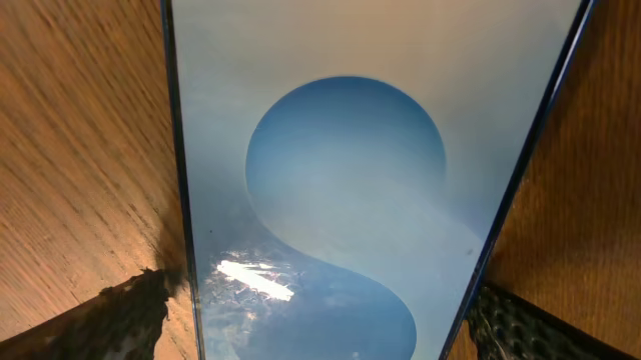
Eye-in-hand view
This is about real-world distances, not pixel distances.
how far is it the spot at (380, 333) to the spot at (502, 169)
approx 2.3 in
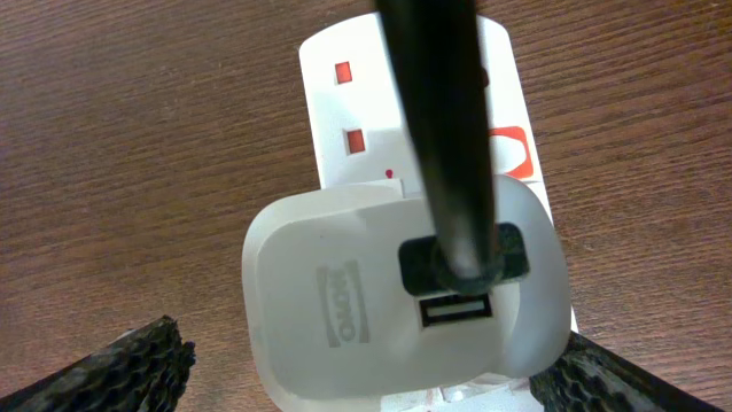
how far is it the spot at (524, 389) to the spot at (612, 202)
approx 2.8 in
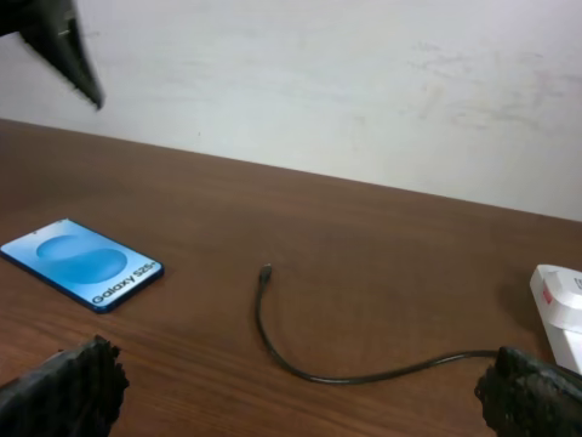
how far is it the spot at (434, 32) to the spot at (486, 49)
approx 2.8 in
